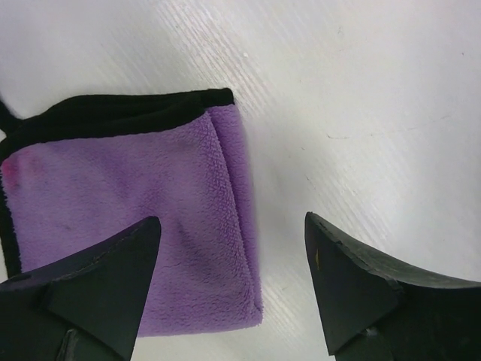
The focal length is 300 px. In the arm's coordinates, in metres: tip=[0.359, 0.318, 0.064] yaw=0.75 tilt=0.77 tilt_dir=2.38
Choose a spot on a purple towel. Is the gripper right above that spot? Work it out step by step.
Purple towel: at (95, 165)
Spot straight below the gripper: (235, 211)
Error right in the picture ≈ -0.083 m
Error up in the picture ≈ 0.028 m
Picture right, in the arm's axes = (cos(yaw), sin(yaw)) = (cos(0.75), sin(0.75)) = (0.732, 0.682)
Picture up, in the arm's axes = (-sin(yaw), cos(yaw)) = (-0.682, 0.732)
Move = error right · picture right + error up · picture up = -0.083 · (0.732, 0.682) + 0.028 · (-0.682, 0.732) = (-0.080, -0.036) m
Target = tip + move = (0.359, 0.318) + (-0.080, -0.036) = (0.279, 0.282) m
Length of the move = √((-0.080)² + (-0.036)²) = 0.088 m
Lined up (within 0.02 m)? 0.088 ≥ 0.02, so no
